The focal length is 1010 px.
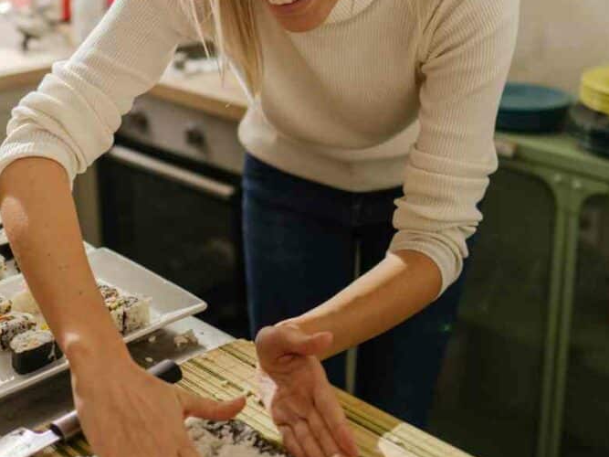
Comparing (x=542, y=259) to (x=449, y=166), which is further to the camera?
(x=542, y=259)

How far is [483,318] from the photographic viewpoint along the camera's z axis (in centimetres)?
216

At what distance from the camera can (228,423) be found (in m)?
1.07

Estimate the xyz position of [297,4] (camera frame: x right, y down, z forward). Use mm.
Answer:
(-9, -275, 1243)

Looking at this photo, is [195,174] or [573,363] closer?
[573,363]

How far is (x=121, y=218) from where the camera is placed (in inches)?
105

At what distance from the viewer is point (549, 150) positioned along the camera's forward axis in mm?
1877

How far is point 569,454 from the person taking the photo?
2083 mm

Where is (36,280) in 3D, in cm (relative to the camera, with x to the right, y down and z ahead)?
(-30, 6, 113)

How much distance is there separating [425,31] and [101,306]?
53cm

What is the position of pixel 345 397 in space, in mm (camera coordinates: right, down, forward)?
(46, 190, 1136)

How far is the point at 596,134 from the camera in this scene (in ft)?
5.94

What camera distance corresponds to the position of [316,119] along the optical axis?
1446 millimetres

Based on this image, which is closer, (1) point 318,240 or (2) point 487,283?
(1) point 318,240

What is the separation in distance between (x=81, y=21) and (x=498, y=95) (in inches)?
62.5

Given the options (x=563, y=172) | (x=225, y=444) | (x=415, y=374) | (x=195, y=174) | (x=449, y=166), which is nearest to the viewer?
(x=225, y=444)

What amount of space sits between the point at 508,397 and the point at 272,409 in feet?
3.85

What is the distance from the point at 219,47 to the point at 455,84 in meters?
0.31

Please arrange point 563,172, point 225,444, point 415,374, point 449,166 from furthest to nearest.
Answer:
point 563,172
point 415,374
point 449,166
point 225,444

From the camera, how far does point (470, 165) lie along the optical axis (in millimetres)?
1239

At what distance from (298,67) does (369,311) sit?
392 millimetres

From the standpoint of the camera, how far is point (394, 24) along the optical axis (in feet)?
4.26

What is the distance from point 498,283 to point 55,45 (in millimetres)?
1348
